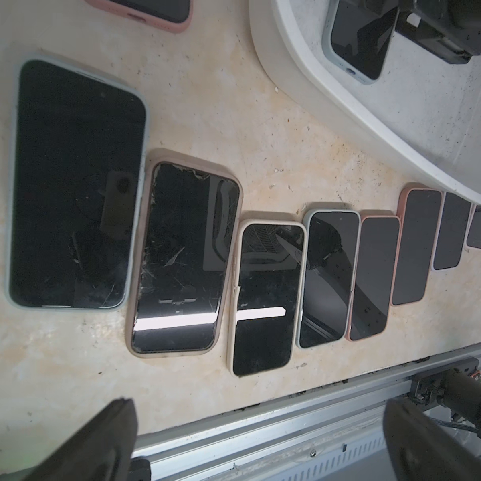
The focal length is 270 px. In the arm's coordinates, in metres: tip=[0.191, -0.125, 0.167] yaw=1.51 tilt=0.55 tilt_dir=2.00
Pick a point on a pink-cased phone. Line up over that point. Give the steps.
Pink-cased phone: pixel (142, 17)
Spot straight below the gripper: (165, 281)
Offset right in the picture: about -0.004 m
Offset up in the picture: about 0.175 m
Picture right, in the arm's axes = (cos(yaw), sin(yaw)) = (cos(1.51), sin(1.51)) = (0.061, 0.998)
Picture up, in the arm's axes = (-sin(yaw), cos(yaw)) = (-0.998, 0.061)
Move = offset right * picture right + offset up * picture up = -0.004 * (0.061, 0.998) + 0.175 * (-0.998, 0.061) = (-0.175, 0.007) m
Target = tip + move = (0.191, -0.125) + (-0.175, 0.007) = (0.016, -0.118) m
Length of the move = sqrt((-0.175)^2 + 0.007^2) = 0.175 m
Lined up before the move (within 0.02 m)? 0.175 >= 0.02, so no
